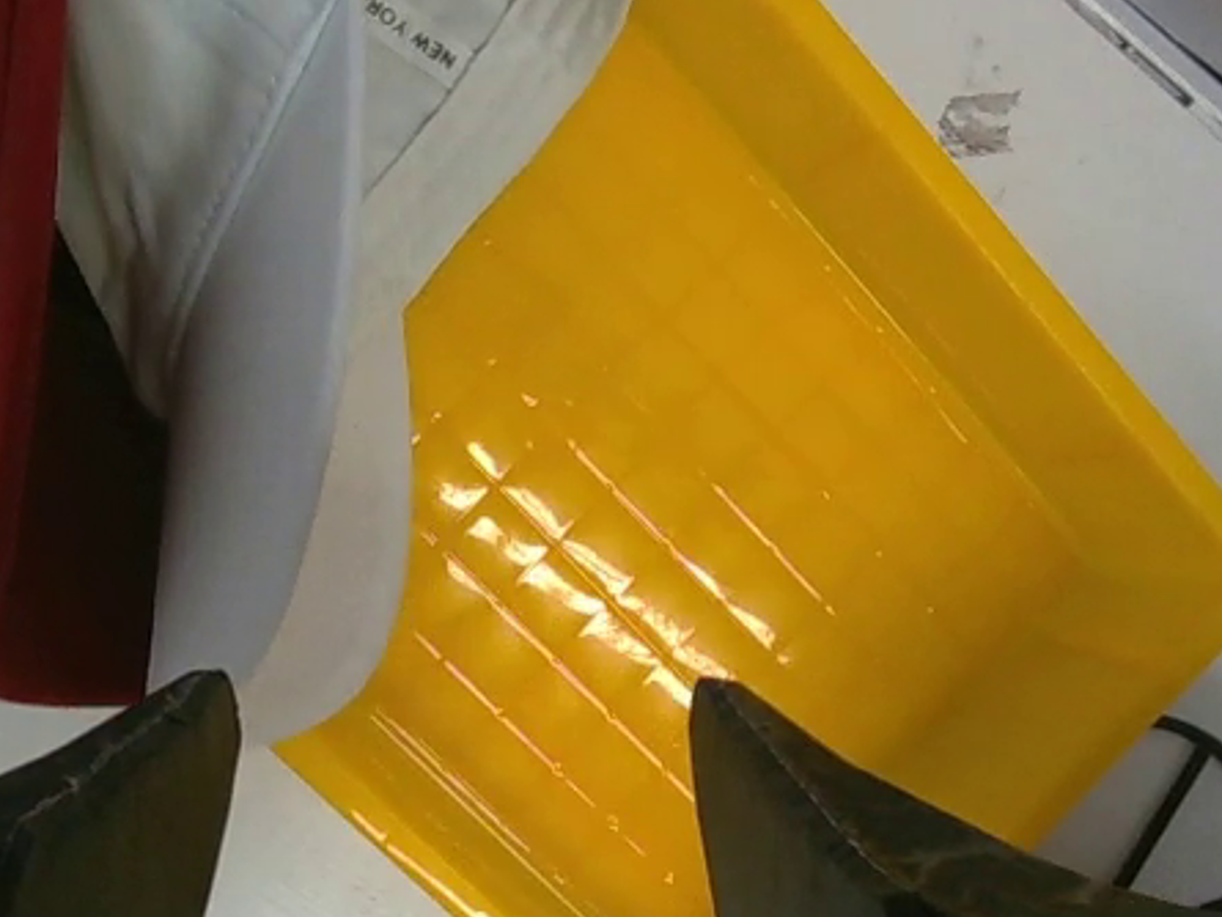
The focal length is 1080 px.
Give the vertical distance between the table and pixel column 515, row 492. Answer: 0.0 centimeters
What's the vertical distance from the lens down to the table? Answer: 35.1 centimeters
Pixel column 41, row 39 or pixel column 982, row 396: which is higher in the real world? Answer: pixel column 41, row 39
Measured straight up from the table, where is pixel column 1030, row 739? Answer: 4.1 centimeters
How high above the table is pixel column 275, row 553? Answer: 16.7 centimeters
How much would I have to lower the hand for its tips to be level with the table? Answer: 20.5 centimeters
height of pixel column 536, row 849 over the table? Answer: 0.0 centimeters
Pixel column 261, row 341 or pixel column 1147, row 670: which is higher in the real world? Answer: pixel column 261, row 341
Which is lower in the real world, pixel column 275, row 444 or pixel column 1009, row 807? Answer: pixel column 1009, row 807
